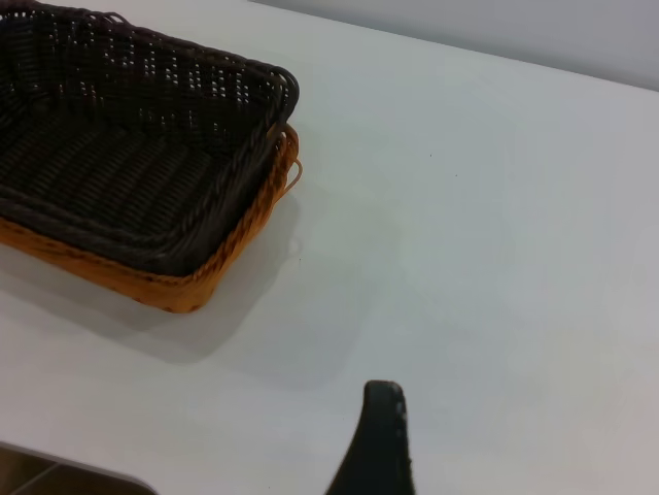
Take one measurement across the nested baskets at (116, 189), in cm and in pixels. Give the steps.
True span ≈ 21.4 cm
Edges: (87, 280), (167, 36)
Span in the image = √((167 - 87)² + (280 - 36)²) = 257 px
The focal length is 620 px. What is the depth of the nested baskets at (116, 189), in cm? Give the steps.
Distance from the camera = focal length · true span / span in the image = 620 · 21.4 / 257 = 51.6 cm
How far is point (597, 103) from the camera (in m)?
0.685
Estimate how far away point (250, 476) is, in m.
0.439
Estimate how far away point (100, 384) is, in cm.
47.1
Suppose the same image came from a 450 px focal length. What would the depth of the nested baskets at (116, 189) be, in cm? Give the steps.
Distance from the camera = focal length · true span / span in the image = 450 · 21.4 / 257 = 37.5 cm
